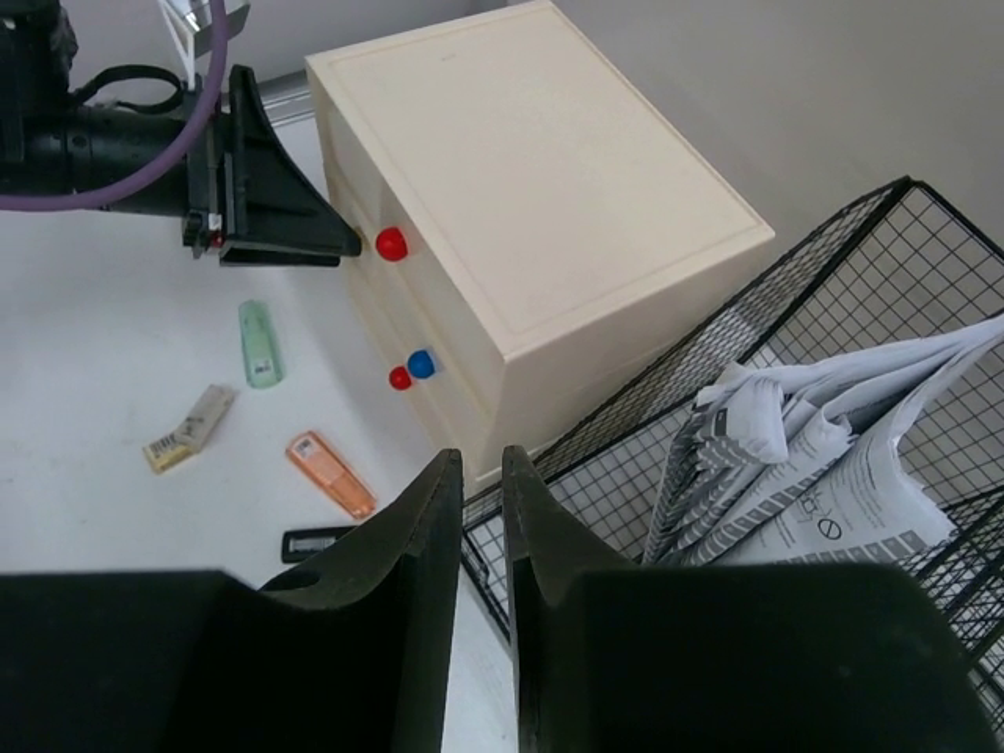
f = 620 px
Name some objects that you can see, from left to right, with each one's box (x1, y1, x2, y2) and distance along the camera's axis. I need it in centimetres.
1. green marker: [238, 301, 284, 389]; 50.7 cm
2. orange marker: [286, 431, 375, 519]; 47.8 cm
3. cream wooden box: [307, 2, 773, 494]; 31.2 cm
4. red ball: [375, 227, 408, 262]; 34.0 cm
5. red ball: [389, 366, 413, 391]; 48.0 cm
6. blue ball: [406, 350, 436, 380]; 39.9 cm
7. black wire basket: [463, 177, 1004, 734]; 44.0 cm

